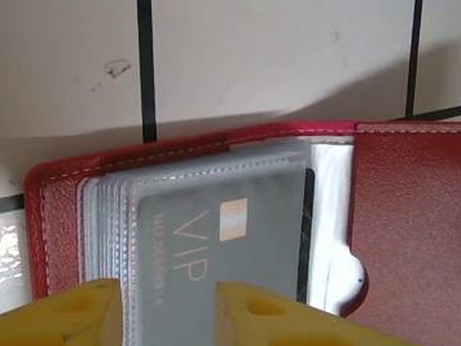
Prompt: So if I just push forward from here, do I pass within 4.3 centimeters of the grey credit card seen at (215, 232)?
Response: yes

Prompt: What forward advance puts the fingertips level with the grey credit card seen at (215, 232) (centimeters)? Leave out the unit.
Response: 3.9

